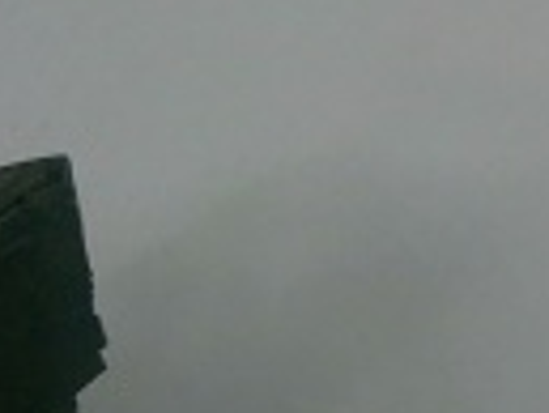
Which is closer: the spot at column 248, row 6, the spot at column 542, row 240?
Of the spot at column 248, row 6 and the spot at column 542, row 240, nearest the camera position is the spot at column 542, row 240.
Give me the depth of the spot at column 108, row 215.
The distance from the camera to the spot at column 108, row 215 comes out to 166 mm.
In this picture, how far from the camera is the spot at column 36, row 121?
The range from the camera to the spot at column 36, row 121 is 178 mm.
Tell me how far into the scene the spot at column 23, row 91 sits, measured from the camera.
From the viewpoint of this photo, the spot at column 23, row 91 is 182 mm away.
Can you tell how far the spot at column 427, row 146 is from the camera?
The distance from the camera to the spot at column 427, row 146 comes out to 170 mm.
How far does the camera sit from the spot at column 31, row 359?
The camera is separated from the spot at column 31, row 359 by 85 mm.
